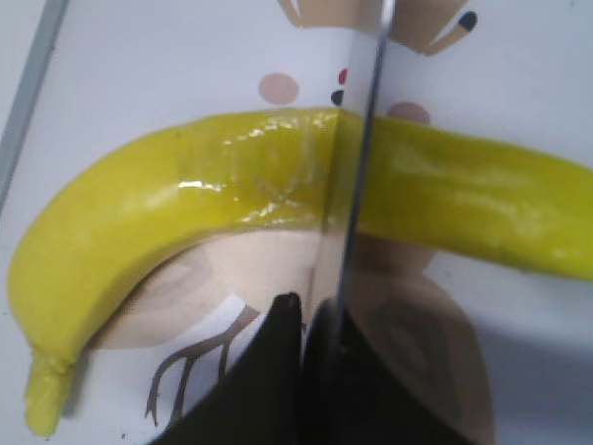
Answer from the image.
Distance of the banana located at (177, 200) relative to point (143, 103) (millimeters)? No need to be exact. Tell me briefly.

Going straight from point (143, 103) to the banana located at (177, 200) covers 46 millimeters.

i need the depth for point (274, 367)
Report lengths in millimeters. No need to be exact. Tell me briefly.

Relative to the camera, point (274, 367) sits at a depth of 86 millimeters.

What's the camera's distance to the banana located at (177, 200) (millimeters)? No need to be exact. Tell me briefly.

From where the picture was taken, the banana located at (177, 200) is about 130 millimeters away.

